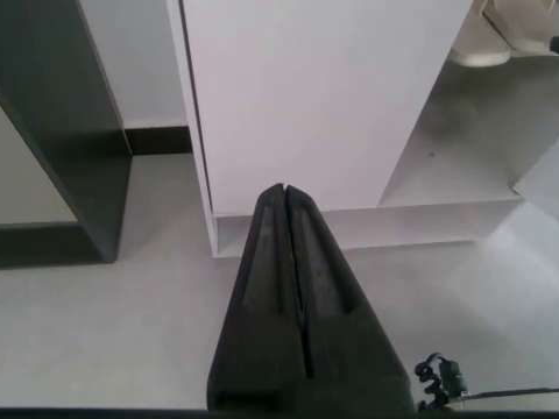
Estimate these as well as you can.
Q1. Range to point (552, 240)? Use cm. Leave out the unit.
A1. 66.2

Q2. distance from camera to point (317, 182)? Use cm. Leave out the unit.
A2. 46.2

Q3. Can you tell how far point (274, 130) is from the camera? Use cm. Leave out the unit.
A3. 38.9

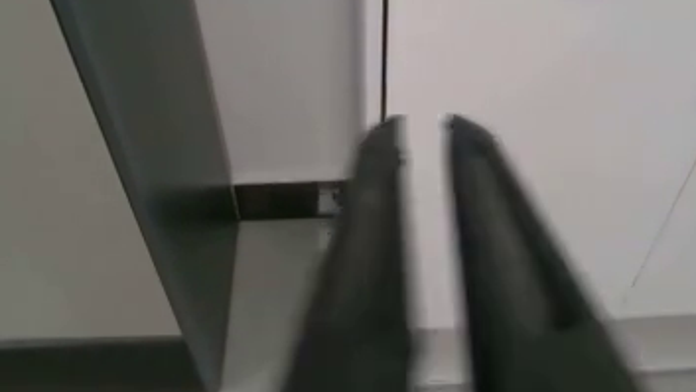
Q4. Range to point (681, 335)? Use cm. Leave out the unit.
A4. 67.7

Q5. distance from camera to point (109, 280)? Use cm. Leave out the unit.
A5. 51.1

Q6. Can you tell how far point (265, 375) is from the camera? Use cm. Leave out the unit.
A6. 68.4

